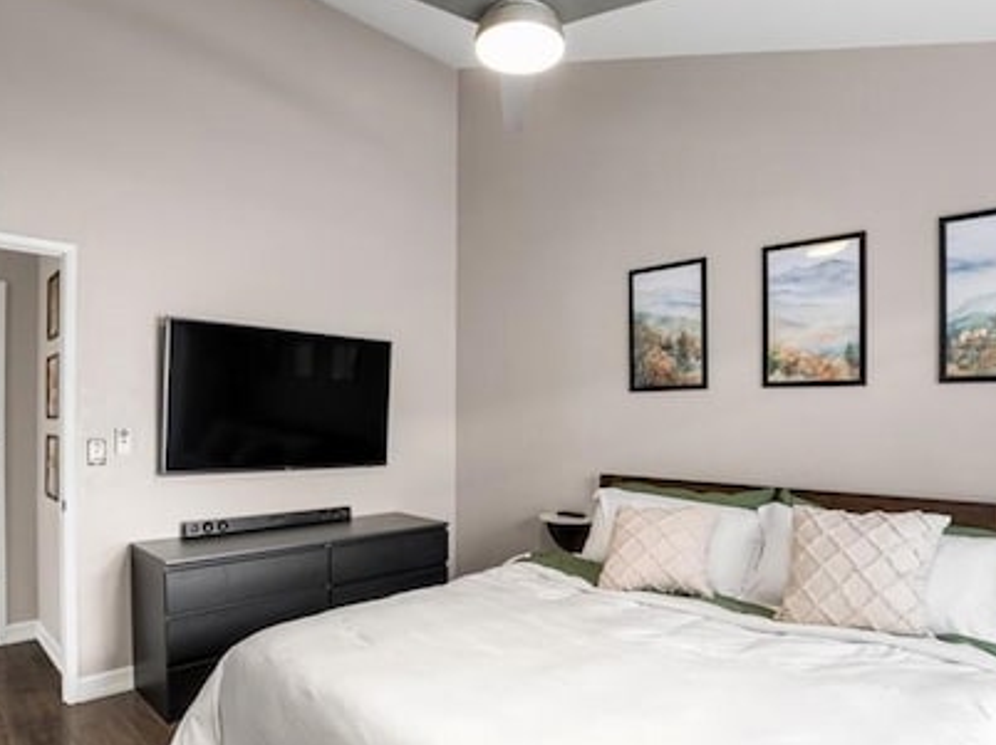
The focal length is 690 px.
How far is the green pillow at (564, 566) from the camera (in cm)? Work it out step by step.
Opposite edges: (528, 553), (598, 579)
Actual size ≈ 34.7 cm
Size in pixels = √((598 − 528)² + (579 − 553)²) = 75 px
Distance = focal length × actual size / size in pixels = 690 × 34.7 / 75 = 319.2 cm
